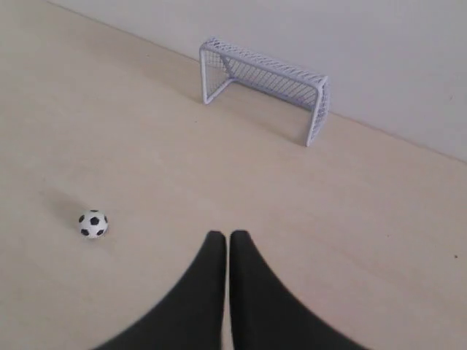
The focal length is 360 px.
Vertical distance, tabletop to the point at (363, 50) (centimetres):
13.4
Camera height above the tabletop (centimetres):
42.2
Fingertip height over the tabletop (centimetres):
31.0
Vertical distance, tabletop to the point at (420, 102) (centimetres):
7.9
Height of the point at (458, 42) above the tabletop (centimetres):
18.1
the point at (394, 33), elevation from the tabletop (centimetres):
16.9
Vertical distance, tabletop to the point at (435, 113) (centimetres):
6.9
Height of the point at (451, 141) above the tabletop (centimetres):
3.2
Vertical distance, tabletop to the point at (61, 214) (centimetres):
0.0
